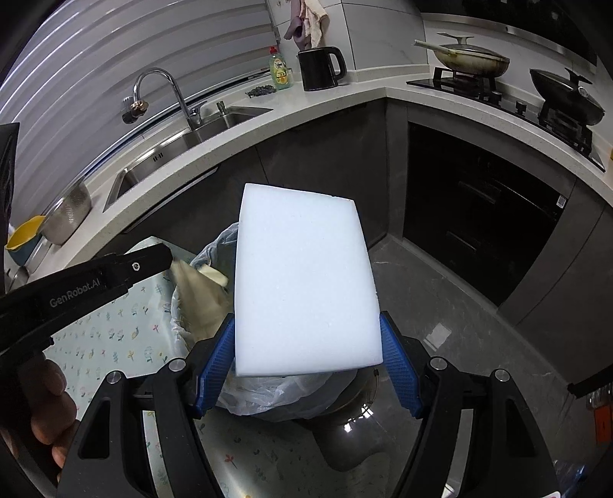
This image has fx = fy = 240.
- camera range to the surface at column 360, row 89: 24 inches
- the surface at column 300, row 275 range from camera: 4 inches
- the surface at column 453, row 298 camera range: 37 inches
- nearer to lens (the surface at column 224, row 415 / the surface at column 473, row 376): the surface at column 473, row 376
